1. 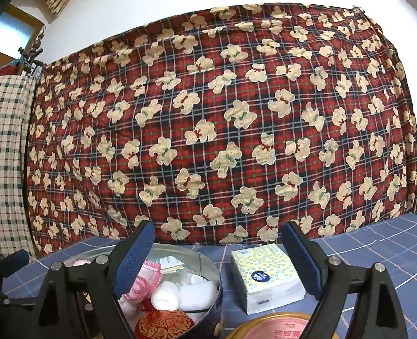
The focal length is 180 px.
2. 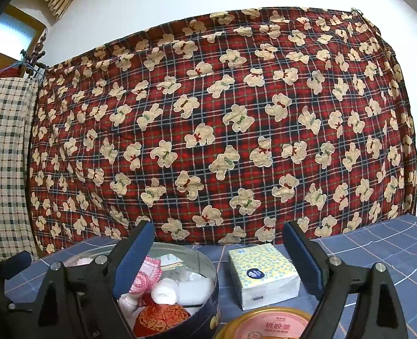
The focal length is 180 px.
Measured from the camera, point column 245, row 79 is forty-four centimetres away.
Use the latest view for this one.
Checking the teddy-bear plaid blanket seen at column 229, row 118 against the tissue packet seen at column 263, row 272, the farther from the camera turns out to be the teddy-bear plaid blanket.
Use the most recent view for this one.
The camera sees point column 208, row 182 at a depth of forty-four centimetres.
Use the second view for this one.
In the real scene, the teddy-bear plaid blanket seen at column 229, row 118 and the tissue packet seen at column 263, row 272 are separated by thirty-five centimetres, point to point.
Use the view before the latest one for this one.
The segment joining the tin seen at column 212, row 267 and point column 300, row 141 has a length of thirty-five centimetres.
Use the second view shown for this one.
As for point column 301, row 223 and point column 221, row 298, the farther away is point column 301, row 223.
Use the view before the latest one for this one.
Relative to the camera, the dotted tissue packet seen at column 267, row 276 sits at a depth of twenty-one centimetres.
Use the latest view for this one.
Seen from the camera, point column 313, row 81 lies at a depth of forty centimetres.
